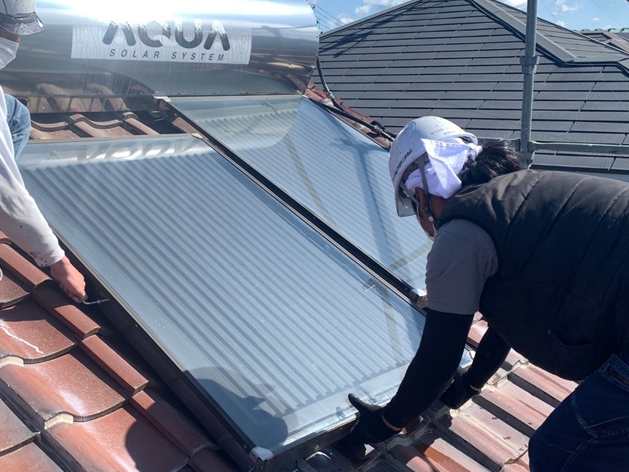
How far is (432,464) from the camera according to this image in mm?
2547

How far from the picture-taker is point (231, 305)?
2.49m

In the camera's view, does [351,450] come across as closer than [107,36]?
Yes

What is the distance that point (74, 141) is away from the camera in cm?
290

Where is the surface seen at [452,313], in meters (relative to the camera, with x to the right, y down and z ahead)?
(0.37, 0.21, 2.08)

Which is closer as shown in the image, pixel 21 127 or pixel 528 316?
pixel 528 316

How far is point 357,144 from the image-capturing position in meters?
4.38

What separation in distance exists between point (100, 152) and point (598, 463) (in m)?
2.05

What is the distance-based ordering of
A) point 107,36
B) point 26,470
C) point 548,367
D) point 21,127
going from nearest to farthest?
point 26,470, point 548,367, point 21,127, point 107,36

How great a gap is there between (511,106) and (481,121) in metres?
0.44

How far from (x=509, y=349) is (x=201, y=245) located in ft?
4.30

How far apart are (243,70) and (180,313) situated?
2.29m

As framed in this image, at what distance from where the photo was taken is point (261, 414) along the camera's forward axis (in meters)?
2.16

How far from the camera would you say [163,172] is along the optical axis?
3.04m

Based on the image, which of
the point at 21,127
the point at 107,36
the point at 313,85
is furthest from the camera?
the point at 313,85

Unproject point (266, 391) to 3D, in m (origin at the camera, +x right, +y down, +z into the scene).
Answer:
(-0.14, 0.47, 2.25)

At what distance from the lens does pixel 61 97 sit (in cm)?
349

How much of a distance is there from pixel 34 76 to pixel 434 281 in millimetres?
2141

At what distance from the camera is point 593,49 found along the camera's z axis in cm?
1103

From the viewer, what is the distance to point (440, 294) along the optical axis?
208cm

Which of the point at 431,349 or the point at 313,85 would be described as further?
the point at 313,85

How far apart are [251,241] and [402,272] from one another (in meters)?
0.67

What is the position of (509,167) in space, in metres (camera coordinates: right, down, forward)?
(0.57, -0.20, 2.29)
